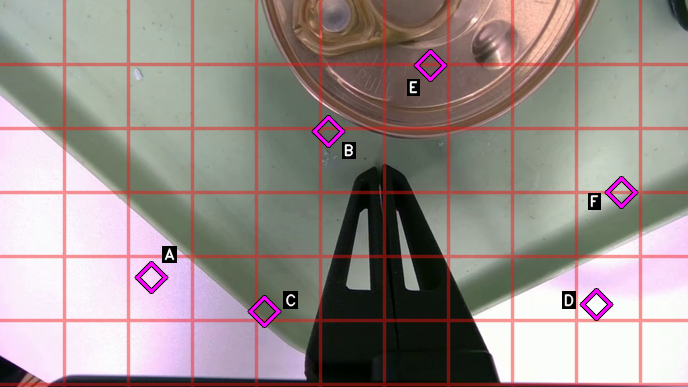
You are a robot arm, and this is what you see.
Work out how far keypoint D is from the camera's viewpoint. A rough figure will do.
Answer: ~0.14 meters.
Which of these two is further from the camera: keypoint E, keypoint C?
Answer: Keypoint C.
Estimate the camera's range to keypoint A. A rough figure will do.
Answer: ~0.14 meters.
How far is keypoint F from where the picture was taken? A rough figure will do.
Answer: ~0.12 meters.
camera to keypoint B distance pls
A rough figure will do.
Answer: ~0.11 meters.
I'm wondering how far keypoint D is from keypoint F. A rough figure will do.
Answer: ~0.05 meters.
